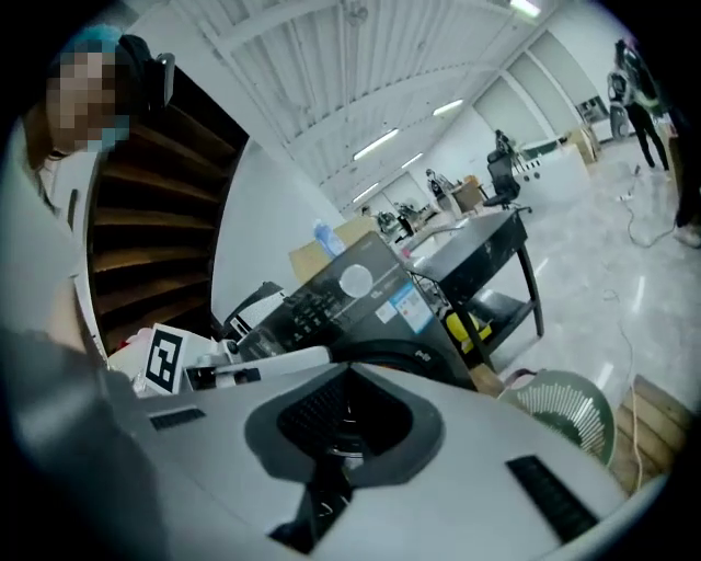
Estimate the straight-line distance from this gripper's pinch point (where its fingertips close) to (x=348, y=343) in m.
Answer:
0.249

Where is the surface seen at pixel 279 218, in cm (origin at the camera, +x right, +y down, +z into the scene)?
(-68.7, -59.2, 141.0)

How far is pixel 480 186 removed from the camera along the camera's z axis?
211.3 cm

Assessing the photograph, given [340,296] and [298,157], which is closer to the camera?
[340,296]

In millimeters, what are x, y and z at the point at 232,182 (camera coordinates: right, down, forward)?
(-1233, -1018, 1312)

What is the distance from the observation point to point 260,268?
144.7 cm

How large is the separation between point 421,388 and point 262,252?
166.1 centimetres

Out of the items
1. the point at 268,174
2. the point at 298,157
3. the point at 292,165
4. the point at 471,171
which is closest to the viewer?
the point at 268,174

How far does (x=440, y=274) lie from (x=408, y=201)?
213.59 inches

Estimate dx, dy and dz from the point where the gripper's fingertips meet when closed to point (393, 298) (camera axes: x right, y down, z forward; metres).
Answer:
(0.093, -0.017, 0.238)

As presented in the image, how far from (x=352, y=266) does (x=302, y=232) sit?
1285mm

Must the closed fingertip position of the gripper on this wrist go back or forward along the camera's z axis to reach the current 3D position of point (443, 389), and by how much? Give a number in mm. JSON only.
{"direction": "back", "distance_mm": 40}

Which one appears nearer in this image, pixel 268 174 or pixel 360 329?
pixel 360 329

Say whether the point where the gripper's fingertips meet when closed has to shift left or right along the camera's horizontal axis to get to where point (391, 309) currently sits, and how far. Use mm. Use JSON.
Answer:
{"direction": "right", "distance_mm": 89}

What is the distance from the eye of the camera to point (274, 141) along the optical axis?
4.954ft

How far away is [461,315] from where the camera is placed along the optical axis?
0.595 metres

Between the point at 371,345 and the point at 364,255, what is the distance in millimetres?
198

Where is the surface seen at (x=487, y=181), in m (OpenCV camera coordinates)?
(3.966, -2.970, 3.606)

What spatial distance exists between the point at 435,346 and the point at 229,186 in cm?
204.3

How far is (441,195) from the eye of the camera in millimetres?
3361

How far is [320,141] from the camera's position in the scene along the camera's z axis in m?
2.198

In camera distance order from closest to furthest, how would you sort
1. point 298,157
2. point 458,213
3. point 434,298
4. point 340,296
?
point 340,296 → point 434,298 → point 298,157 → point 458,213

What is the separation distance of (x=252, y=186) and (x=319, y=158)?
1.862 metres

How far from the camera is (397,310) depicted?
34.6cm

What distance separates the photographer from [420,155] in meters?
4.691

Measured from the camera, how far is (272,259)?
1.442m
